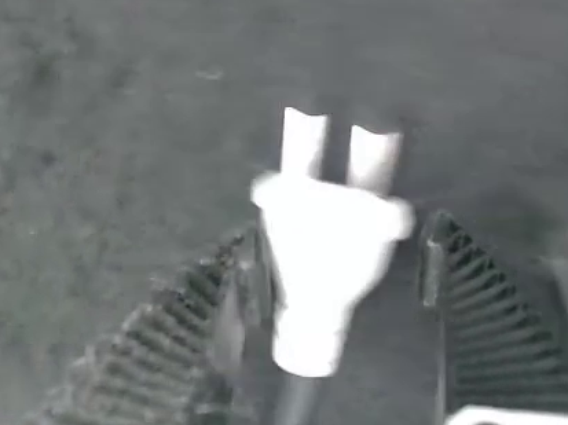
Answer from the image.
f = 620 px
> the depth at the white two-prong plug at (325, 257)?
4.5 inches
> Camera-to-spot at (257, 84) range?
4.4 inches
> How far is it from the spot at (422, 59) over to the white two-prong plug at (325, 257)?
1.6 inches
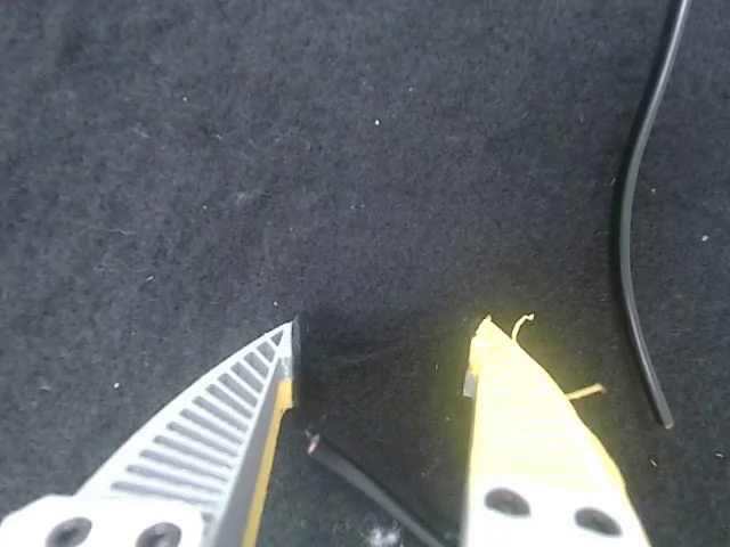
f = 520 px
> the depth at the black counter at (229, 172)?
4.8 inches
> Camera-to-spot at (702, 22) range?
5.3 inches
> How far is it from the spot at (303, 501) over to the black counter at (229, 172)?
3.3 inches
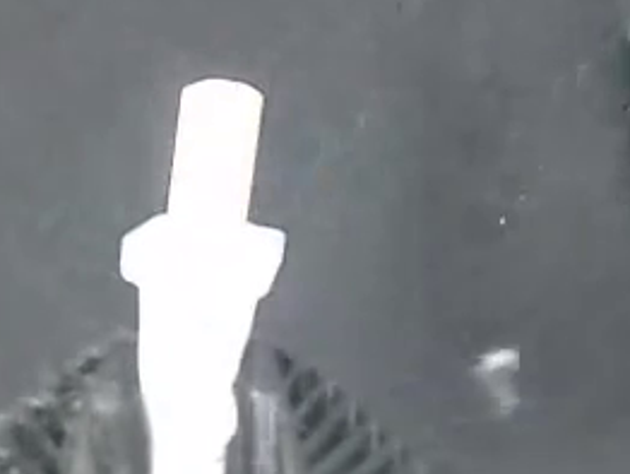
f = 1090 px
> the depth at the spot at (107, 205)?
7.0 inches
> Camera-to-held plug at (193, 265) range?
4.5 inches
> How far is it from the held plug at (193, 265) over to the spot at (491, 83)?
3.6 inches
